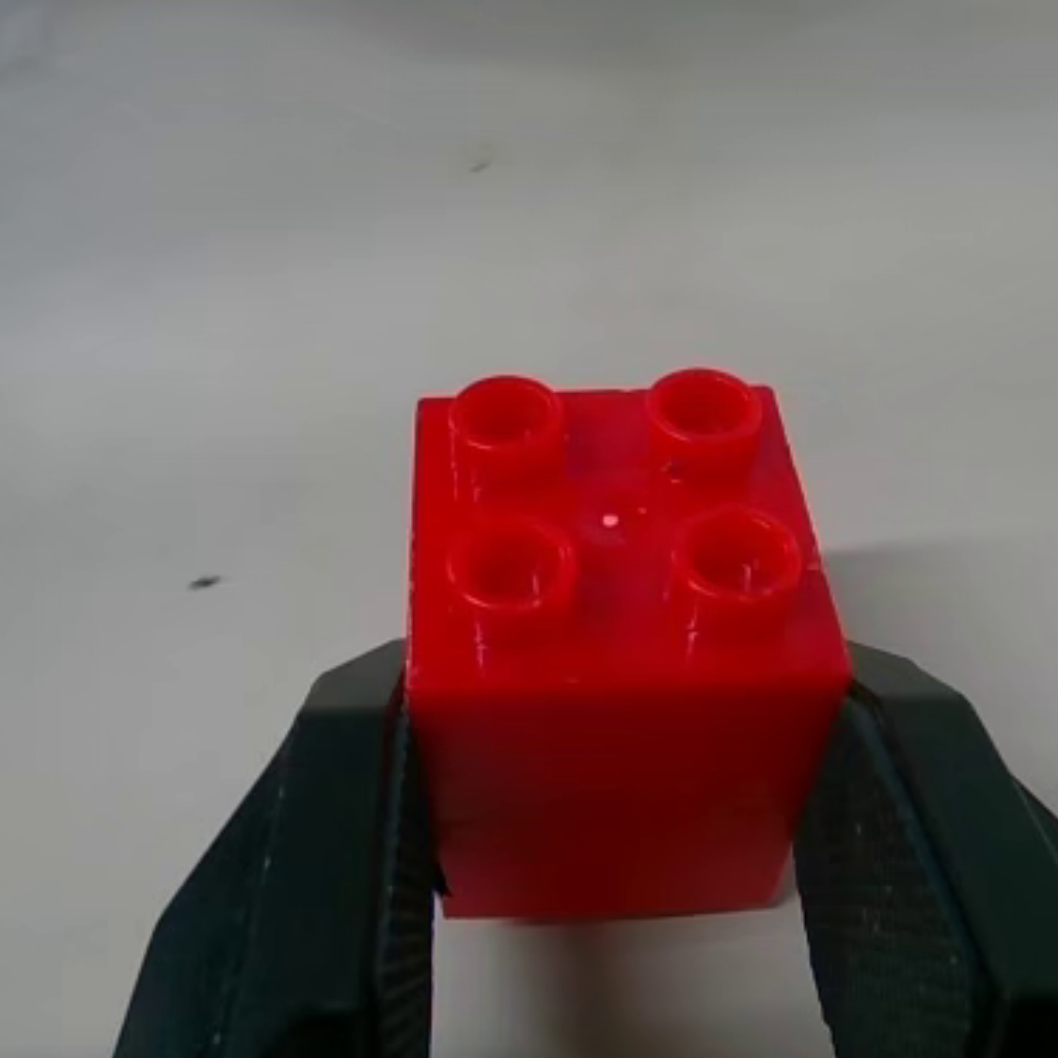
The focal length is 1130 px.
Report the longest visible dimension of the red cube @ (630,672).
44 millimeters.

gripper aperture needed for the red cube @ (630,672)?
30 millimeters.

